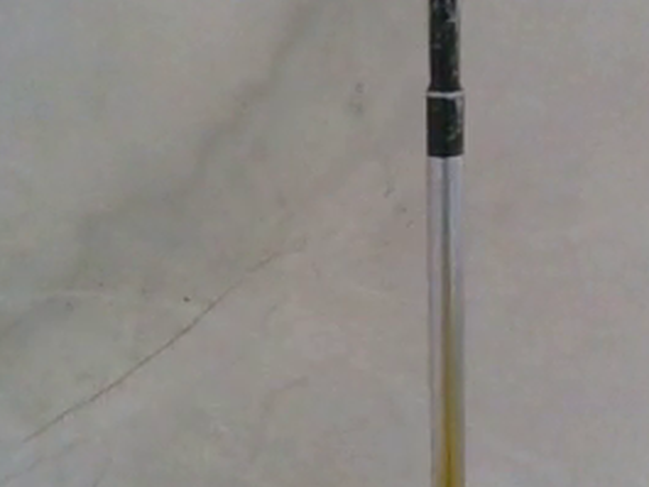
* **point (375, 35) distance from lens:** 12.0 centimeters
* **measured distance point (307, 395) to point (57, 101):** 4.9 centimeters
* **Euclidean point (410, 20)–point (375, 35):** 0.5 centimeters
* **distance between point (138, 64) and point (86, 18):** 0.8 centimeters
